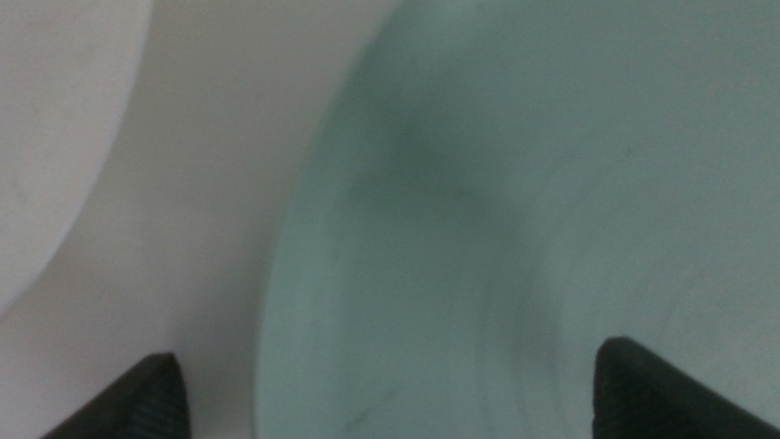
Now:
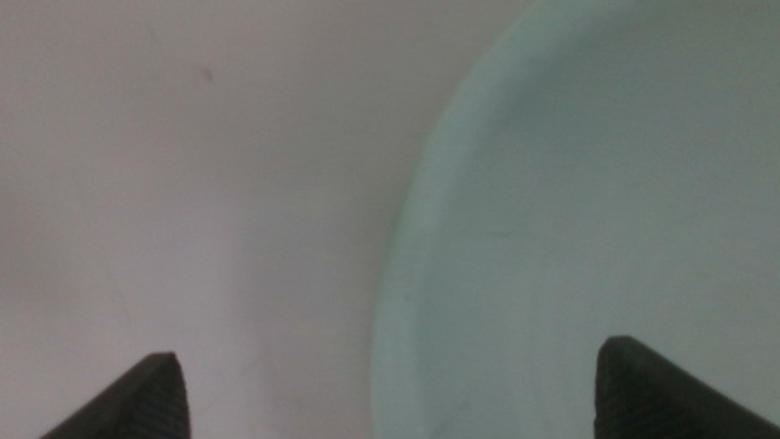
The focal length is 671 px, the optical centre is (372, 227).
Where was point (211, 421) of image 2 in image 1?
out of view
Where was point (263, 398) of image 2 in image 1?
out of view
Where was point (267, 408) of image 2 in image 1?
out of view
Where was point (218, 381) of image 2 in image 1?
out of view
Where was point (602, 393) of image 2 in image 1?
on the gripper
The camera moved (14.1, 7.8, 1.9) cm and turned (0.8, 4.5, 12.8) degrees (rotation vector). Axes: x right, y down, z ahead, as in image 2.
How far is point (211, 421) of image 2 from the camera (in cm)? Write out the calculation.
Same point in image 1: out of view, so can't triangulate
Estimated depth ≈ 14.7 cm
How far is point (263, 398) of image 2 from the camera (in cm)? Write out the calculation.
Same point in image 1: out of view, so can't triangulate
Estimated depth ≈ 14.9 cm
